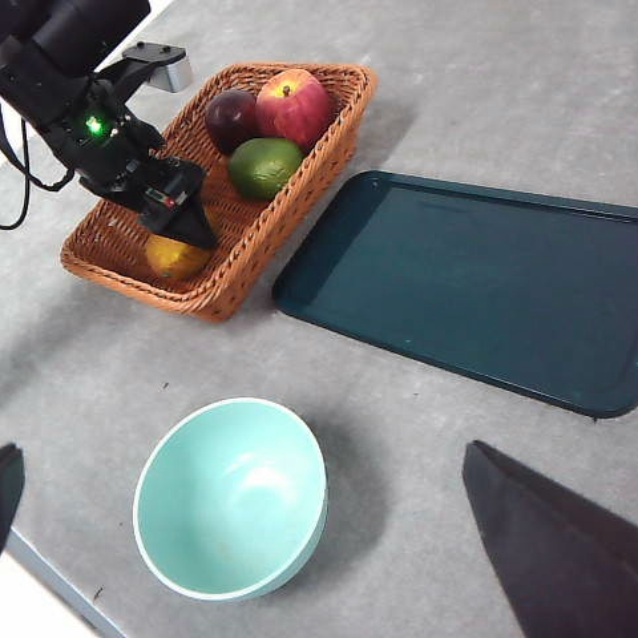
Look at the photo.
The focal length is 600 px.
Input: Want to know: the mint-green bowl at <230, 499> or the dark tray at <472, 287>, nearer the gripper tips?
Output: Closest is the mint-green bowl.
Input: How far in front of the tool tip does the wicker basket at <245, 253> sit along the gripper's pointing direction, ignoring sideways offset? I need it in m.
Output: The wicker basket at <245, 253>: 0.338 m.
Input: Please check if the fingers are aligned to the wicker basket at <245, 253> within 0.019 m. Return a boolean.
Output: false
